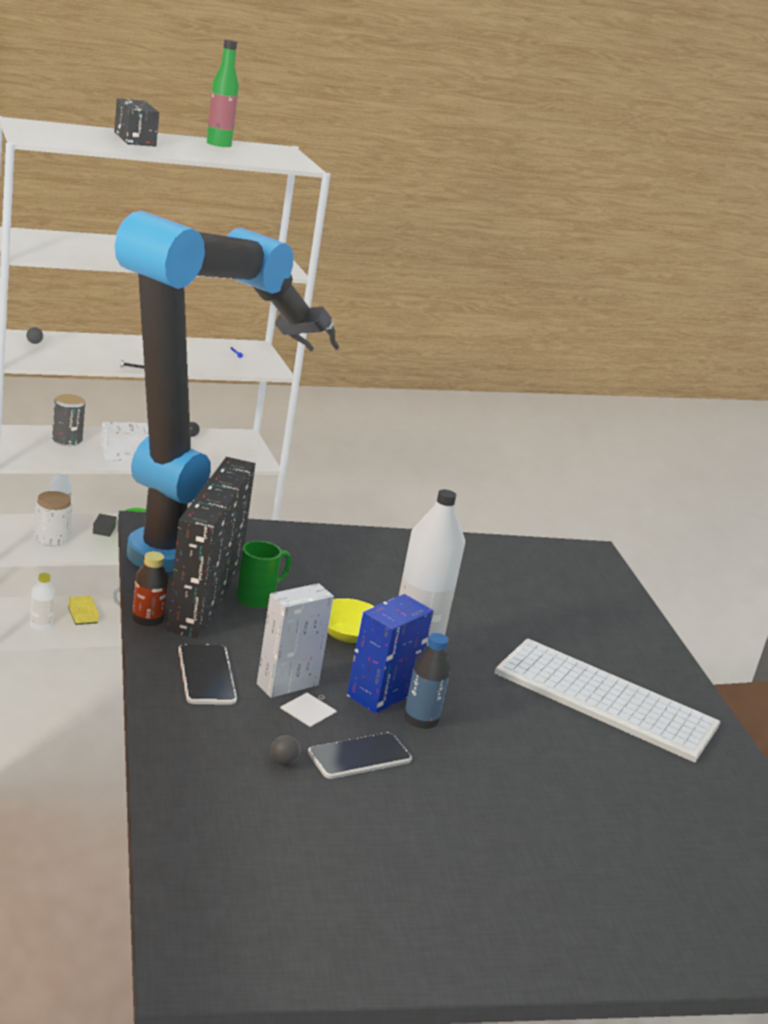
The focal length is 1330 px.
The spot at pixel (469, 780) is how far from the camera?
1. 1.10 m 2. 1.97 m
2

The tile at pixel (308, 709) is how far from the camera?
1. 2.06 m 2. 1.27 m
1

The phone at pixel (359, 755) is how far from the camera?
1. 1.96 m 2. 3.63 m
1

